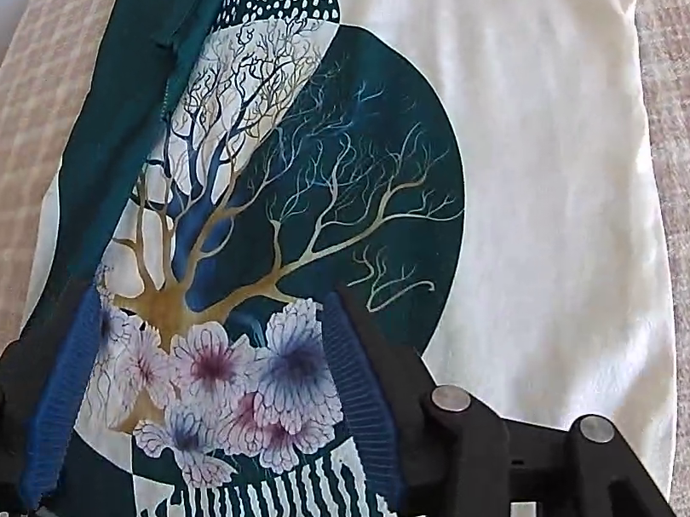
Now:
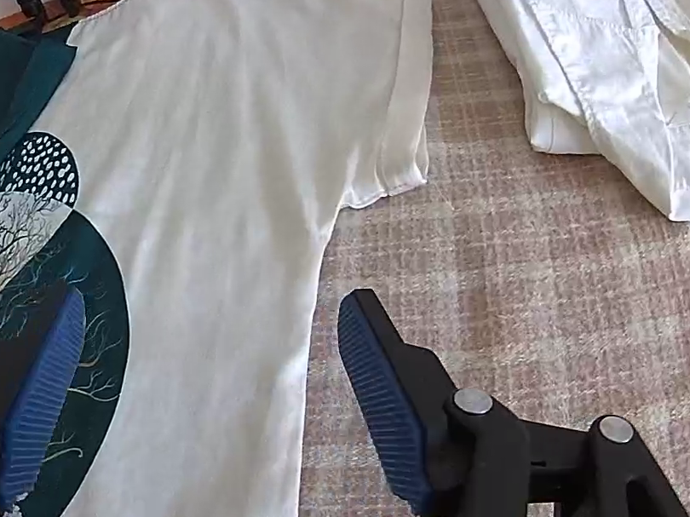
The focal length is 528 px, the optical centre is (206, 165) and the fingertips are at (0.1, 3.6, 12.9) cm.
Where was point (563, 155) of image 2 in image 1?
out of view
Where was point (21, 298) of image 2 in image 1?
[309, 126]
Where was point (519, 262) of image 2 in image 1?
out of view
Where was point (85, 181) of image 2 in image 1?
out of view
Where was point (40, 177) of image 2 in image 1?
[284, 1]
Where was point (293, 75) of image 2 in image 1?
out of view
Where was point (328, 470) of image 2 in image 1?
[687, 259]
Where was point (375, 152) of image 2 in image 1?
out of view
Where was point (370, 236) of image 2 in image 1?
[667, 20]
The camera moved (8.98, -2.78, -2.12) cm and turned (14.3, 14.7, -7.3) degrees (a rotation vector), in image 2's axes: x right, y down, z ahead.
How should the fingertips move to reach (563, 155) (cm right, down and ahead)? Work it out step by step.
Same point in image 1: out of view, so can't triangulate
Estimated depth ≈ 23.1 cm
Right of the camera ≈ 18.8 cm
Down from the camera ≈ -0.5 cm
Offset = (right, down, depth) - fingertips = (18.8, -0.5, 23.1) - (0.1, 3.6, 12.9) = (18.7, -4.1, 10.2) cm
Between the fingers? no
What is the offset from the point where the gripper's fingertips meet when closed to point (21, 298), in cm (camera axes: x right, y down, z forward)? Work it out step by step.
Same point in image 1: (309, 126)
Lens distortion: too large to triangulate
Estimated depth ≈ 29.0 cm
Right of the camera ≈ -10.9 cm
Down from the camera ≈ 7.8 cm
Offset = (right, down, depth) - fingertips = (-10.9, 7.8, 29.0) - (0.1, 3.6, 12.9) = (-11.0, 4.2, 16.1) cm
Between the fingers? no
